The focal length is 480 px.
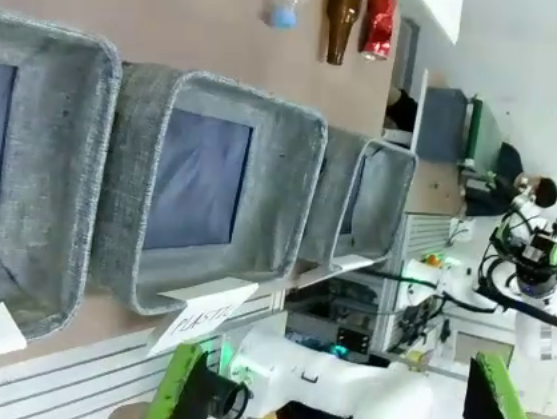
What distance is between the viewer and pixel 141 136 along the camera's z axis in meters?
0.388

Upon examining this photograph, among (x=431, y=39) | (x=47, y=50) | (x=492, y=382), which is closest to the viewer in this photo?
(x=492, y=382)

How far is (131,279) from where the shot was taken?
0.399 meters

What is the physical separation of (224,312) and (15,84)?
1.176ft

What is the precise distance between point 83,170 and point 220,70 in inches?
11.00

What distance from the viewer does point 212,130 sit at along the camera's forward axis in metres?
0.566

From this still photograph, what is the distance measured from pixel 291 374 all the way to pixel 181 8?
689 mm

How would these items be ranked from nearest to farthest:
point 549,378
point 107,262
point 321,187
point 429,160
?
point 107,262 → point 321,187 → point 429,160 → point 549,378

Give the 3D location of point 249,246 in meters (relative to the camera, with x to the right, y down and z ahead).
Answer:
(-0.039, 0.050, 0.659)

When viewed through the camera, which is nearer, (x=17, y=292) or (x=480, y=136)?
(x=17, y=292)

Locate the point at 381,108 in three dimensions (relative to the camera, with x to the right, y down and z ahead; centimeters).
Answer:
(22.1, -22.0, 101.7)

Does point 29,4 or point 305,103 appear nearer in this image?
point 29,4

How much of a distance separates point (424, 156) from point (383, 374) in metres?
1.281

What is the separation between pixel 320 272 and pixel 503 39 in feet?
11.513

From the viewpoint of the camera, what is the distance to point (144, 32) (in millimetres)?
461

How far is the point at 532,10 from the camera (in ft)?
10.564

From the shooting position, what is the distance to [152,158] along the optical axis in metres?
0.382

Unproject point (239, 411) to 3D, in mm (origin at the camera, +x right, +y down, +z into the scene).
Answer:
(-78, 379, 857)

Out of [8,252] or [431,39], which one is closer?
[8,252]

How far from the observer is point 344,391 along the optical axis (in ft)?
2.781

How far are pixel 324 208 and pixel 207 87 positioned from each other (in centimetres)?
33.3

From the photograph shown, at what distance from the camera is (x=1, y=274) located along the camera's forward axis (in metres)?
0.365

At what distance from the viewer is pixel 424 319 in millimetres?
2448
